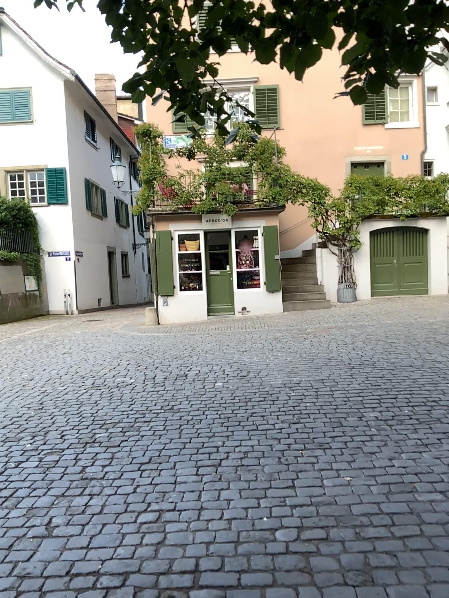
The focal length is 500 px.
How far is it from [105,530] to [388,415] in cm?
271

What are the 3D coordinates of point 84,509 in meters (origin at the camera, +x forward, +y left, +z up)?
(3.15, 0.90, -1.35)

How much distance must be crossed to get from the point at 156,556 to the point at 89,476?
3.99ft

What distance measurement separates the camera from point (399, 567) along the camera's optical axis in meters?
2.41

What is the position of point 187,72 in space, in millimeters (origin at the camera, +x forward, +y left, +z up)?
(2232, 172, 1011)

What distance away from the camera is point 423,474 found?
11.0ft

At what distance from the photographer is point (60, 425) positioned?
488 cm

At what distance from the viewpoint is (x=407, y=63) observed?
2383 mm

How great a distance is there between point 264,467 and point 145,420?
5.43 feet

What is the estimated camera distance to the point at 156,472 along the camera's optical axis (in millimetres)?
3658

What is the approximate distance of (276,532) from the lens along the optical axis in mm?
2773

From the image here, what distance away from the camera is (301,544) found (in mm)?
2650

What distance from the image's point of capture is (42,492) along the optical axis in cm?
342

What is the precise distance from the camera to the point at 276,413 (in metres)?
4.82

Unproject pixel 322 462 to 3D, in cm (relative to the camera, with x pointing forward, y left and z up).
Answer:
(365, -71, -121)
